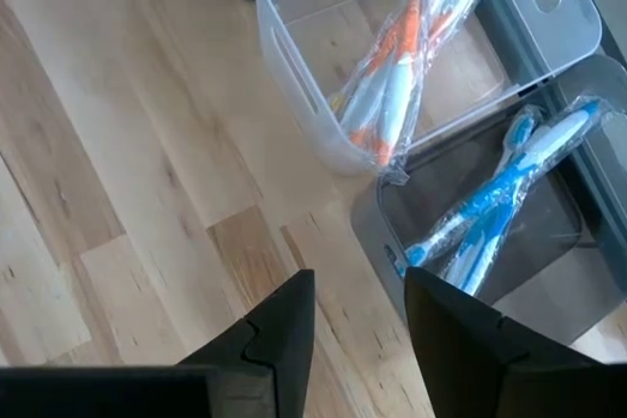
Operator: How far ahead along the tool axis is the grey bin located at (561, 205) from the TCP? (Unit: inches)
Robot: 7.9 in
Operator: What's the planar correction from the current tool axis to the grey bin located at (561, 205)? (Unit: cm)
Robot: right 18.0 cm / down 4.6 cm
